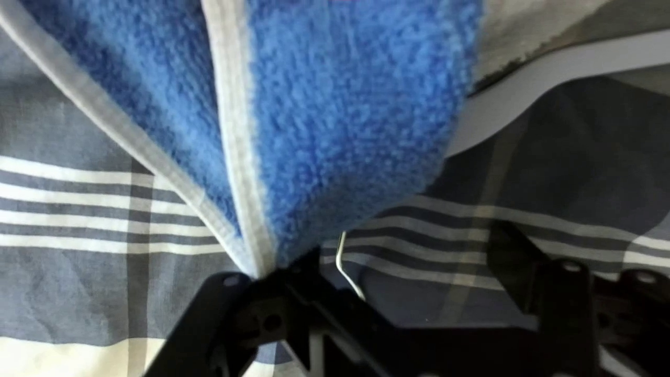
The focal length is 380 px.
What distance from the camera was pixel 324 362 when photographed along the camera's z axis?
102 millimetres

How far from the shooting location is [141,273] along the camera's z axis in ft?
0.580

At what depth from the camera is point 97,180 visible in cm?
15.6

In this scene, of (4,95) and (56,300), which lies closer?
(4,95)

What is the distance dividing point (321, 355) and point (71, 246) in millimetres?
132

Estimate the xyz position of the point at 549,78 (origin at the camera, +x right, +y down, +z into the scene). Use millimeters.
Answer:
(76, -40, 138)

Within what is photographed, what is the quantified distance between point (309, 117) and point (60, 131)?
112mm

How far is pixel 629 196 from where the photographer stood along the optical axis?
159 mm

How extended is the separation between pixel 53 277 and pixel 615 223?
25.1 centimetres

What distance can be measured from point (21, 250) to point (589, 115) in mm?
242

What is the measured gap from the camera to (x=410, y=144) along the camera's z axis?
0.098 meters

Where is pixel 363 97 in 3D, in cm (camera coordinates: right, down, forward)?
(0.6, -2.3, 9.4)

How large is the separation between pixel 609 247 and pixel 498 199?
5.9cm

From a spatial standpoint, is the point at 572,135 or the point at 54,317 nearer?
the point at 572,135

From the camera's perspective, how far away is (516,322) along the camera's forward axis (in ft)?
0.605

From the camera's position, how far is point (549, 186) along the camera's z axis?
6.18 inches

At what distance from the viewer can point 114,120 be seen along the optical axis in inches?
4.49

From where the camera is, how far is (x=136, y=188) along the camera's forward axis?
0.519 feet

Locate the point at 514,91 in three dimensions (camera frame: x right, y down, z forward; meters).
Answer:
(0.064, -0.036, 0.140)

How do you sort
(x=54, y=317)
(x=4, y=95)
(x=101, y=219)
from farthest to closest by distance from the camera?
(x=54, y=317) → (x=101, y=219) → (x=4, y=95)

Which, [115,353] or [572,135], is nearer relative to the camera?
[572,135]

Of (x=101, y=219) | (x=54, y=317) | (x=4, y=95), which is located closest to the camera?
(x=4, y=95)

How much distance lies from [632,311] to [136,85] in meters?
0.156
